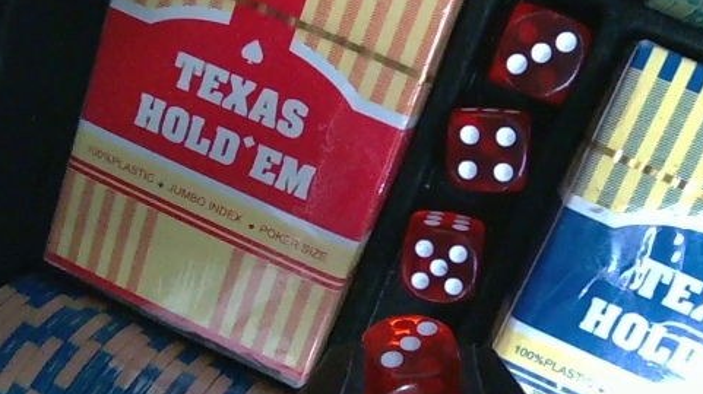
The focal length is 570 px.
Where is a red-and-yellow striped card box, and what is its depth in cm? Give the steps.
Pixel: (275, 35)
Endpoints: (95, 65), (389, 177)
Apparent size = sqrt((389 - 95)^2 + (177 - 65)^2) = 315 px
Real size ≈ 6.4 cm
Depth = focal length * real size / apparent size = 570 * 6.4 / 315 = 11.6 cm
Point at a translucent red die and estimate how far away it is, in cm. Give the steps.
Pixel: (443, 242)
Endpoints: (434, 302), (448, 212)
Apparent size = sqrt((448 - 434)^2 + (302 - 212)^2) = 91 px
Real size ≈ 1.9 cm
Depth = focal length * real size / apparent size = 570 * 1.9 / 91 = 11.9 cm
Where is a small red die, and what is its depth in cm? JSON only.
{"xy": [411, 352], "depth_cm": 9.6}
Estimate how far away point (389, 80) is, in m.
0.106
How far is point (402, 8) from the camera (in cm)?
10.4
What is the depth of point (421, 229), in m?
0.116
